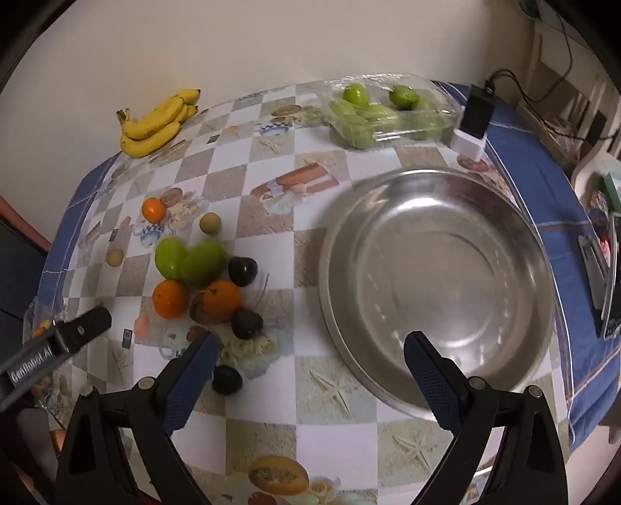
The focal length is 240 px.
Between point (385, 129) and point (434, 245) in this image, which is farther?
point (385, 129)

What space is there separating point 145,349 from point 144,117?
490 mm

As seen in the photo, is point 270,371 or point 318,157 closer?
point 270,371

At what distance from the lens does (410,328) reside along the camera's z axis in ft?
0.61

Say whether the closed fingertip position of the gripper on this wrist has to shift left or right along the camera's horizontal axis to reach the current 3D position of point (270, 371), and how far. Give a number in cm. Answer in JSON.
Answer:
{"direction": "left", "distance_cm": 3.4}

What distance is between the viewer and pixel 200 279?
0.22 meters

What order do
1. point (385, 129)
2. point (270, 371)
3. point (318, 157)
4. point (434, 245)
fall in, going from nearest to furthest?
point (270, 371), point (434, 245), point (385, 129), point (318, 157)

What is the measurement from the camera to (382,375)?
15.6 cm

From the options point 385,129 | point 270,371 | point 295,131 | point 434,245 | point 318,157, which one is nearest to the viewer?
point 270,371

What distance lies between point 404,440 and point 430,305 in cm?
11.9

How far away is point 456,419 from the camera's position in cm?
5.7

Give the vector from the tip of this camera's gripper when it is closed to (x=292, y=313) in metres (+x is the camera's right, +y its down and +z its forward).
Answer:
(-0.017, 0.005, 0.078)

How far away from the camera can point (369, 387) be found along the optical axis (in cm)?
14.3

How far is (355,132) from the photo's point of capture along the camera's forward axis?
0.812ft

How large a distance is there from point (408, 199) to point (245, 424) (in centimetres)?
26.6

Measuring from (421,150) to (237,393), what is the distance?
35.1cm

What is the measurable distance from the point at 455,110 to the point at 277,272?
0.31m

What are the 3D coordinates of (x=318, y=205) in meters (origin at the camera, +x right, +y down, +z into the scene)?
(0.009, -0.066, 0.250)

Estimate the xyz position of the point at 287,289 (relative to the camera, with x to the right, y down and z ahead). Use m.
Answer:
(-0.020, 0.021, 0.218)

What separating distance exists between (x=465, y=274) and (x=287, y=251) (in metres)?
0.18

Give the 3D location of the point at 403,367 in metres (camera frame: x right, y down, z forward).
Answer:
(0.076, 0.082, 0.171)

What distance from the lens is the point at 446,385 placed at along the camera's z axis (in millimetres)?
67

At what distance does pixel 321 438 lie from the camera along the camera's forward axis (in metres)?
0.16

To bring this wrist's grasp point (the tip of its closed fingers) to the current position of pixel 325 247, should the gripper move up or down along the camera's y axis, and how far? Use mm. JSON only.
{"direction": "up", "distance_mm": 52}

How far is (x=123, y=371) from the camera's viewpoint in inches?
8.09

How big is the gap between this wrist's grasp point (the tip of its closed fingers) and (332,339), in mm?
39

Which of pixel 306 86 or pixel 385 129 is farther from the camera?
pixel 306 86
